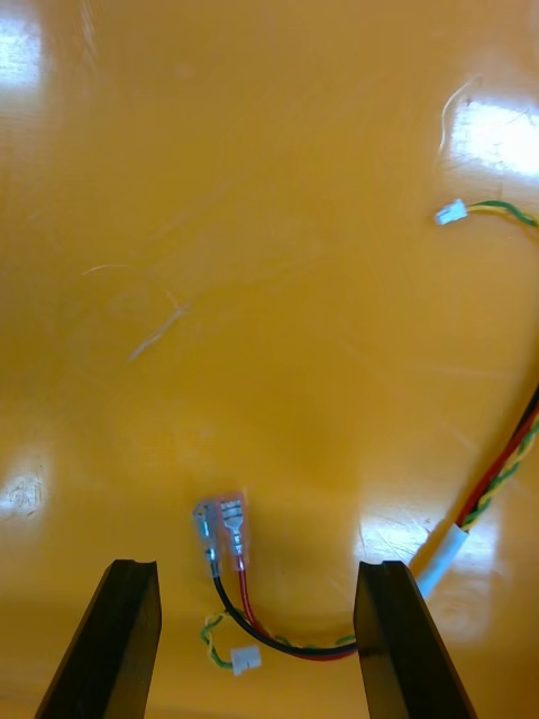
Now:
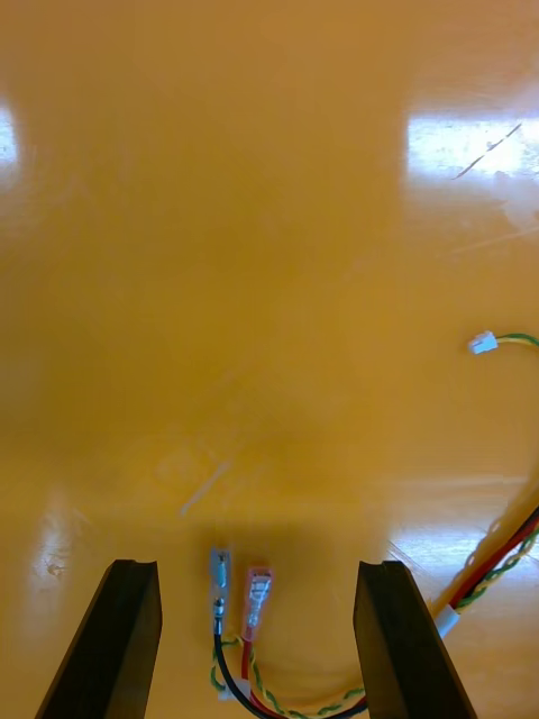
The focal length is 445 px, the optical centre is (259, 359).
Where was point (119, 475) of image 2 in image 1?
[77, 264]
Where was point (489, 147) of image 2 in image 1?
out of view
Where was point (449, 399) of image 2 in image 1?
[460, 223]
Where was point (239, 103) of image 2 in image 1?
out of view
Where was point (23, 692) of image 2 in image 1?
out of view
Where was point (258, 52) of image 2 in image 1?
out of view
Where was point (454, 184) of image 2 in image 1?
out of view
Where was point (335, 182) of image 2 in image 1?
out of view
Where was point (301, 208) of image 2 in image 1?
out of view
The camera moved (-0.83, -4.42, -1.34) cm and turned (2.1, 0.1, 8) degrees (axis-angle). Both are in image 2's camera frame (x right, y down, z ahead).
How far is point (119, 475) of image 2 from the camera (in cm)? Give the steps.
Match in image 1: (77, 264)
Lens distortion: small
Without the rotation = (77, 264) rotated by (-2.1, -0.1, -8) degrees = (67, 307)
Parallax in y = 307 - 475 = -168 px
Pixels from centre = 307 - 359 = -52 px
Depth = (focal length * move down - pixels from centre * move ahead) / parallax = (445 * (-4.42) - (-52) * (-1.34)) / (-168) = (-1966.9 - 69.68) / (-168) = -2036.58 / (-168) = 12.1 cm
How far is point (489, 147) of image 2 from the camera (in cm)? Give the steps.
Match in image 1: out of view, so can't triangulate
Depth by eye ~ 10.0 cm
